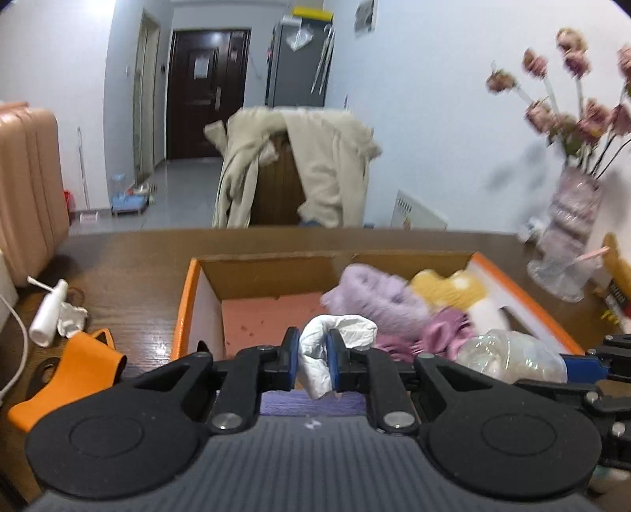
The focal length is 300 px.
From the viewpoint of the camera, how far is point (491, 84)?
52.6 cm

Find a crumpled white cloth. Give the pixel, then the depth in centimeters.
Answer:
(315, 354), 14.4 centimeters

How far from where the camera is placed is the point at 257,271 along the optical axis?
277 mm

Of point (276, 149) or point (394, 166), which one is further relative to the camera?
point (394, 166)

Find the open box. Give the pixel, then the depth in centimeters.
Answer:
(189, 299), 20.6 centimeters

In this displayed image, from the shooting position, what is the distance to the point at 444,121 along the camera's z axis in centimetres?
106.6

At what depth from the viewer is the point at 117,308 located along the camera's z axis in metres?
0.275

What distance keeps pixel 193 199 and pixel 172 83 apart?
2316mm

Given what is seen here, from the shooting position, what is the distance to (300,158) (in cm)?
93.5

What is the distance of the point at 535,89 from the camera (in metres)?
0.590

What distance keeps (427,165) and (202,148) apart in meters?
3.805

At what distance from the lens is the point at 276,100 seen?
2.491 meters

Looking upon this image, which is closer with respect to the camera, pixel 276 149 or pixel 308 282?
pixel 308 282

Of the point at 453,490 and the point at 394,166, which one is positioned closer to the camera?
the point at 453,490

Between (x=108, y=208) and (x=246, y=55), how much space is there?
3.004 metres

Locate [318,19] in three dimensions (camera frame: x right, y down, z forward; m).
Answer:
(0.045, -2.375, 2.142)

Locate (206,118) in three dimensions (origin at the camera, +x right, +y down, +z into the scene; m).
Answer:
(-1.610, -2.153, 3.815)

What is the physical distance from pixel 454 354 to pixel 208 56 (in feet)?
15.329

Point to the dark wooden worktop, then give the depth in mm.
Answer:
[130,268], 342 mm

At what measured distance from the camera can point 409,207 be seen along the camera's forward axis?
137.2cm
